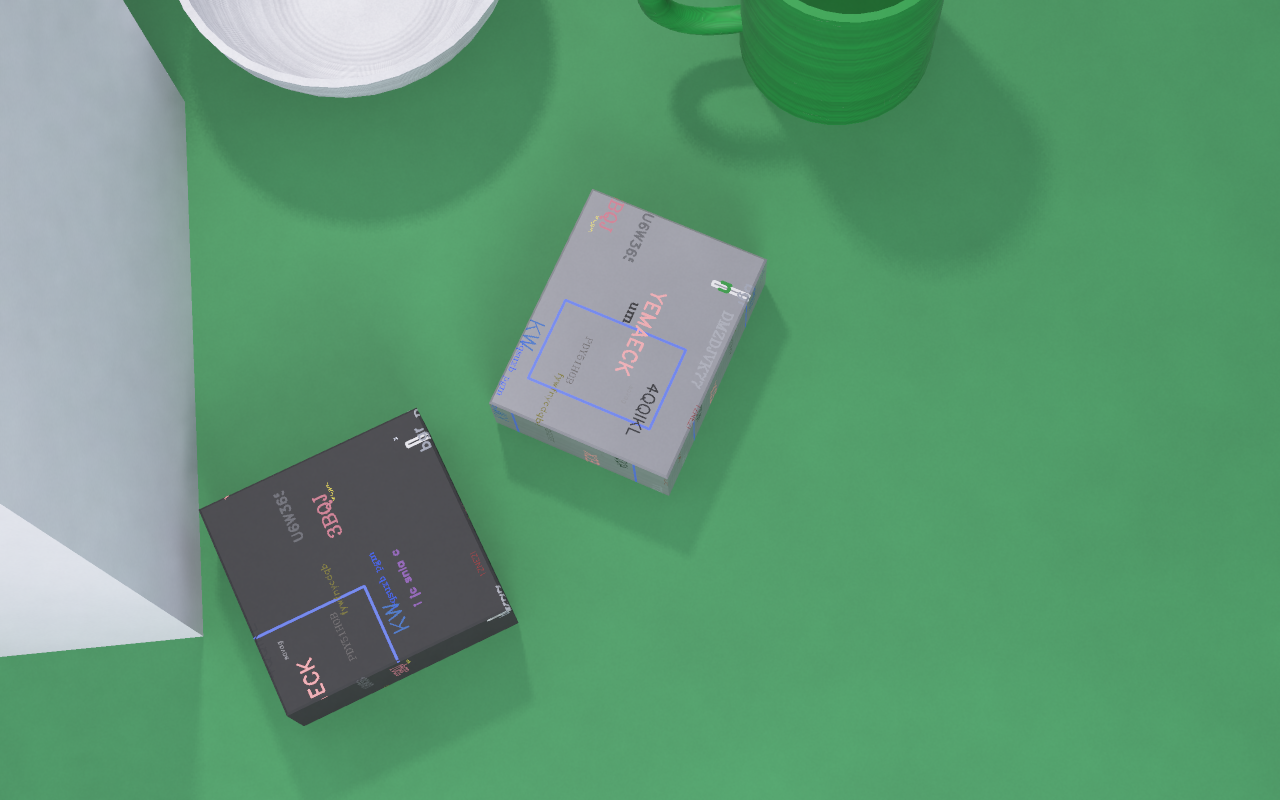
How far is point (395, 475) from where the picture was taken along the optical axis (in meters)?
0.663

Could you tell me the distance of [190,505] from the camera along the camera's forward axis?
0.681 m

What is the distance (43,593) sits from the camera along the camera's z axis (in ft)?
1.935

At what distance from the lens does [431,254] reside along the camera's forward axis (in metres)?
0.716

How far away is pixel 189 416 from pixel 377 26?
16.2cm

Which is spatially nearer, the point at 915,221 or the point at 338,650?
the point at 338,650

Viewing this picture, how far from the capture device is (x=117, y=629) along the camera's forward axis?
2.145 ft

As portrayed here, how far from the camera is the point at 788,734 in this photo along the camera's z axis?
26.14 inches

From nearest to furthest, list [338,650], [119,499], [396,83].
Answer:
[119,499] → [338,650] → [396,83]

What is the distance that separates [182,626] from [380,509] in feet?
0.250

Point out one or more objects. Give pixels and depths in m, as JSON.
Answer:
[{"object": "box", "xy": [629, 341], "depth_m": 0.677}]

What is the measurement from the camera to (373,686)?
663mm

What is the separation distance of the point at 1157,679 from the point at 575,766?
197 millimetres

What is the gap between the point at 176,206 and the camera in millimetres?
705

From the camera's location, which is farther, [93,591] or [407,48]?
[407,48]

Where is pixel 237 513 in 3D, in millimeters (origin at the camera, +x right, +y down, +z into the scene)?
(-134, 38, 661)

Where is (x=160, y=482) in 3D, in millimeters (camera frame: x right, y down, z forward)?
(-155, 27, 643)

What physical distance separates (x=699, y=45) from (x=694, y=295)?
0.110 metres
